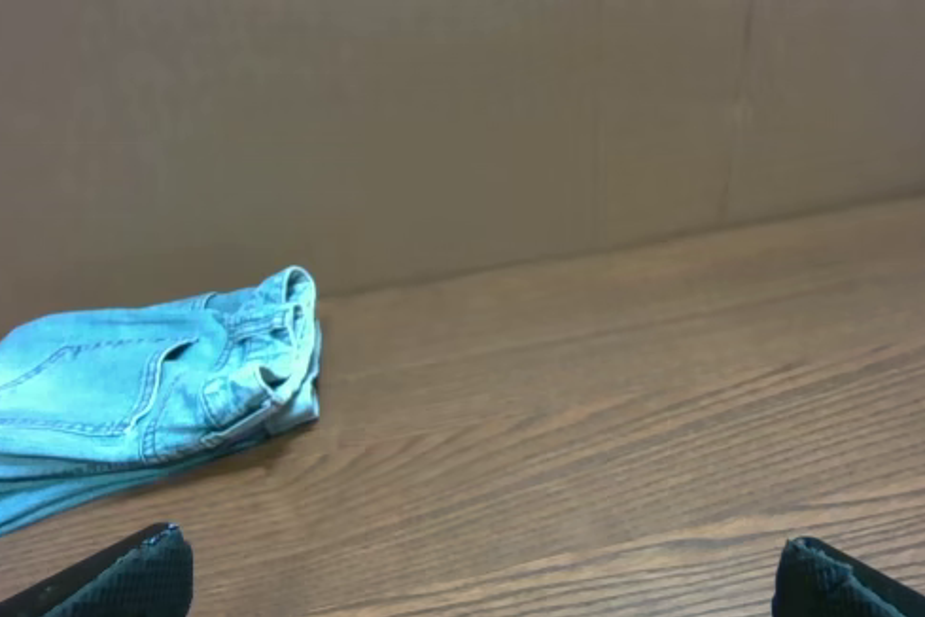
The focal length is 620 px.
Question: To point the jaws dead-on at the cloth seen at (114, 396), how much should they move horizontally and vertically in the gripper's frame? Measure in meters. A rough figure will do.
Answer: 0.26m left, 0.15m down

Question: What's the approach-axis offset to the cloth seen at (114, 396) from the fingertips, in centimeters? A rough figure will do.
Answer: 30cm

